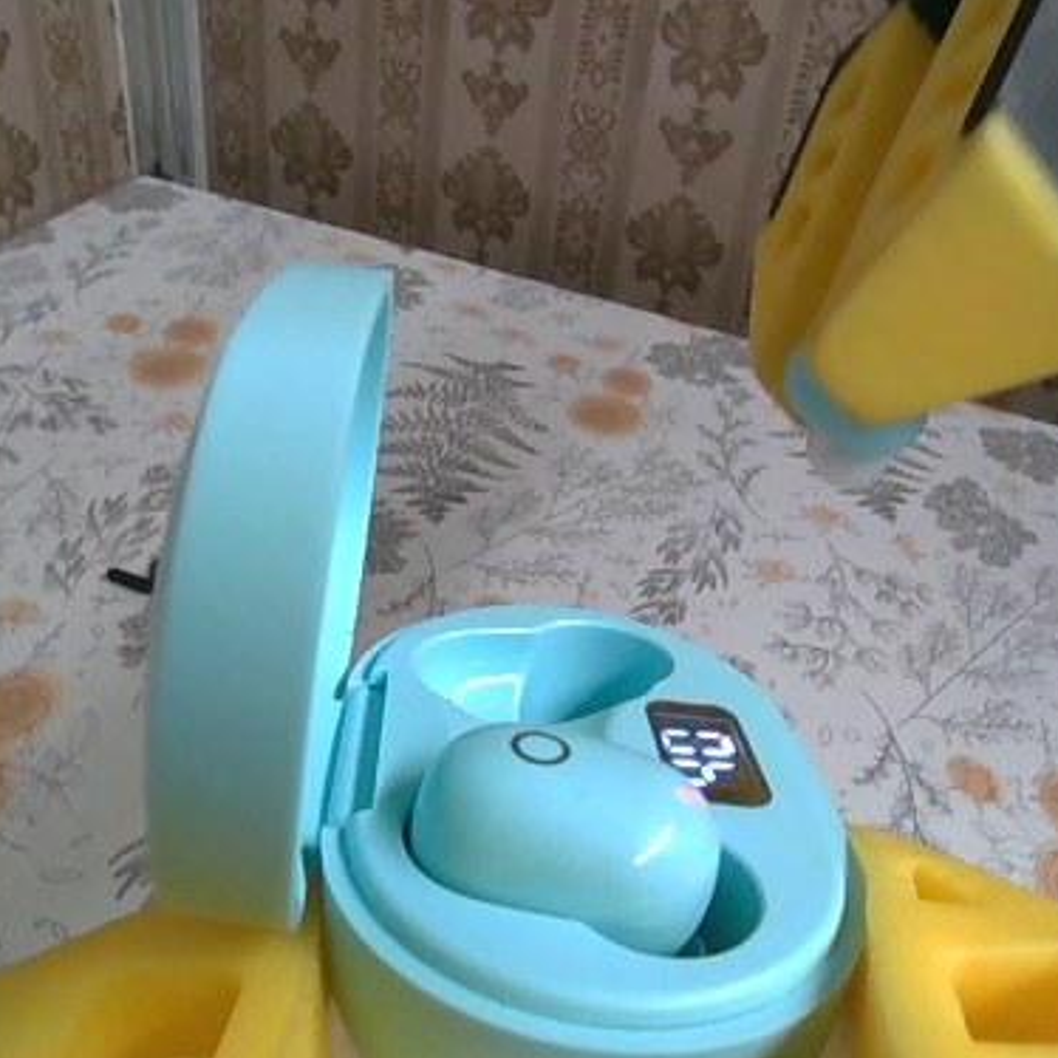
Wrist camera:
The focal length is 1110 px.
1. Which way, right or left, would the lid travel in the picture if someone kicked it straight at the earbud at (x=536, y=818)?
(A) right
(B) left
(A)
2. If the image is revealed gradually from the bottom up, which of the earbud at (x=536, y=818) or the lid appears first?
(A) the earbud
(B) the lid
(A)
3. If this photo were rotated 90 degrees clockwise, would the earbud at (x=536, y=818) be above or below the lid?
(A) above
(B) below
(B)
